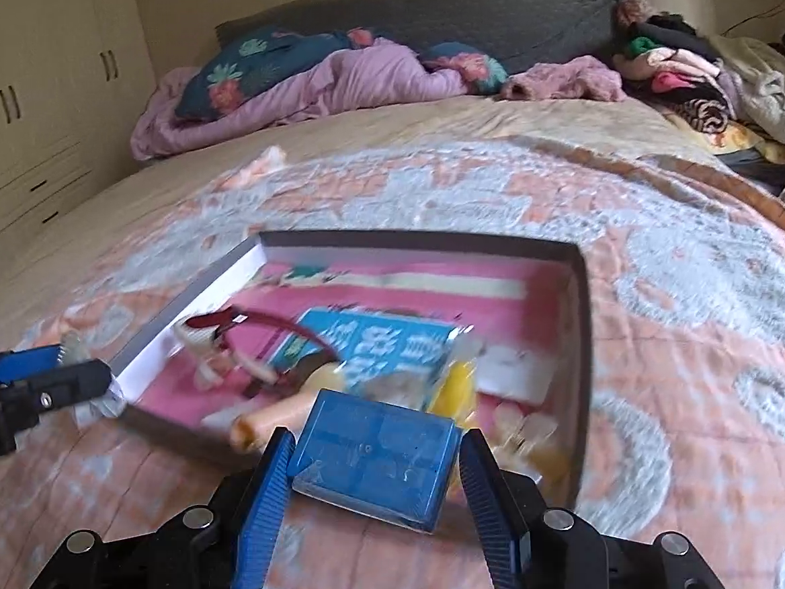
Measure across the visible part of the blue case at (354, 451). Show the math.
Physical size ≈ 4.3 cm
Edges: (299, 434), (448, 480)
Apparent size = √((448 − 299)² + (480 − 434)²) = 156 px
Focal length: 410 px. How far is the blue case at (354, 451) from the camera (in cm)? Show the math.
Depth = focal length × physical size ÷ apparent size = 410 × 4.3 ÷ 156 = 11.3 cm
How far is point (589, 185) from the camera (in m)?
0.47
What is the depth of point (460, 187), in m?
0.51
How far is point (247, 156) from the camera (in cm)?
100.5
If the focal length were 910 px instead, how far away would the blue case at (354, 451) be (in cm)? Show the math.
Depth = focal length × physical size ÷ apparent size = 910 × 4.3 ÷ 156 = 25.1 cm
